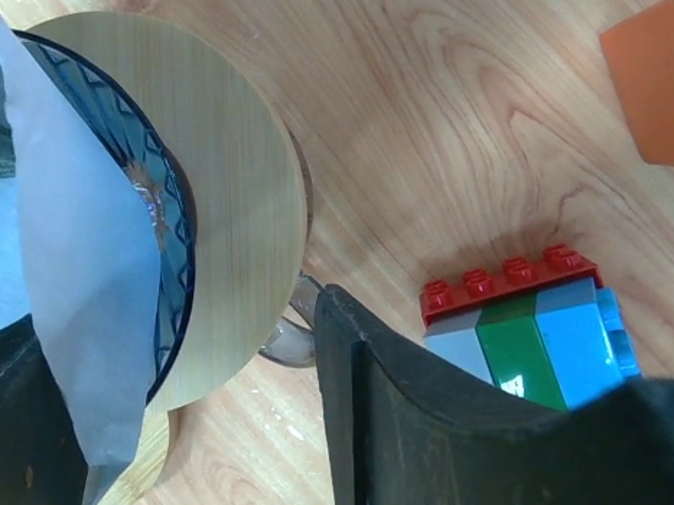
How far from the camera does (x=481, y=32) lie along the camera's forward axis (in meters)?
0.258

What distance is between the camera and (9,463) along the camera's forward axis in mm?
79

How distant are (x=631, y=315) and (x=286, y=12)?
0.621ft

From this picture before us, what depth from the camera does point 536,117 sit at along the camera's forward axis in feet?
0.859

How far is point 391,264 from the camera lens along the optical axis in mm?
277

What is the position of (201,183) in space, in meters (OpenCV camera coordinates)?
(-0.038, -0.019, 0.168)

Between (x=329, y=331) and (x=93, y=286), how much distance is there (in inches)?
1.73

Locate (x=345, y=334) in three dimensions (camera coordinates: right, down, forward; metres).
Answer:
(0.001, 0.013, 0.106)

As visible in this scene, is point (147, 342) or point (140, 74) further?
point (140, 74)

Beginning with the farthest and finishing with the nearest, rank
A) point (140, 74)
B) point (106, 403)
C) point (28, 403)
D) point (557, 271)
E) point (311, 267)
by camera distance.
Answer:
point (311, 267), point (557, 271), point (140, 74), point (106, 403), point (28, 403)

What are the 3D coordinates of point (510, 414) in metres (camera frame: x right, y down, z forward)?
(0.018, 0.017, 0.071)

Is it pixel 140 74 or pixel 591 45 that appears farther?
pixel 591 45

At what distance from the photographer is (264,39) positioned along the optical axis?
26.5 centimetres

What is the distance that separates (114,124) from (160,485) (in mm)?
239

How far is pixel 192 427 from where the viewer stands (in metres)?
0.299

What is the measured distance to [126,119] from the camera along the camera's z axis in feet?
0.383

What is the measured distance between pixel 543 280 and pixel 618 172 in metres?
0.059

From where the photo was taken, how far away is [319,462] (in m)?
0.296

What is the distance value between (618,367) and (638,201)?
78mm

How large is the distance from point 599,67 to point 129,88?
18.6 cm

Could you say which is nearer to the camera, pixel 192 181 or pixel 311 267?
pixel 192 181

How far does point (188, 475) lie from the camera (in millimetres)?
304

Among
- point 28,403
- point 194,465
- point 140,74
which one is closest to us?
point 28,403
